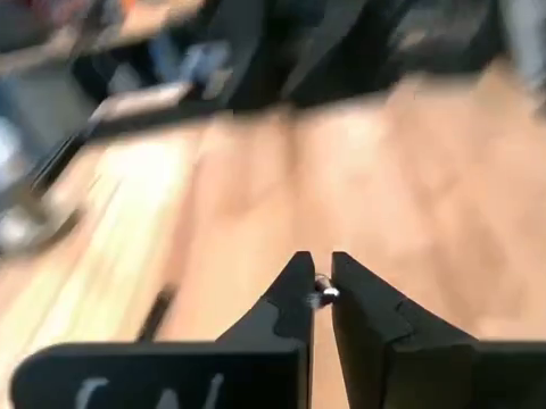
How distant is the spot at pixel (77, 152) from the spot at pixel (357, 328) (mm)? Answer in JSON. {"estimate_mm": 713}
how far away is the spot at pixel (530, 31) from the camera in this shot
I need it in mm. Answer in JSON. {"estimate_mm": 487}
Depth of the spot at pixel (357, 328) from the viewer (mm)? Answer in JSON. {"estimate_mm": 73}
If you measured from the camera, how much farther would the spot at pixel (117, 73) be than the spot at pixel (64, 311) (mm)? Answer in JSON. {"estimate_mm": 1609}
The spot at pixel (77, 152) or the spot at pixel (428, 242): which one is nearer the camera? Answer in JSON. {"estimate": "spot at pixel (428, 242)"}
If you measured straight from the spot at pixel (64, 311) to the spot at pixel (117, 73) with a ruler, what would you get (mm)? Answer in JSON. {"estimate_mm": 1901}
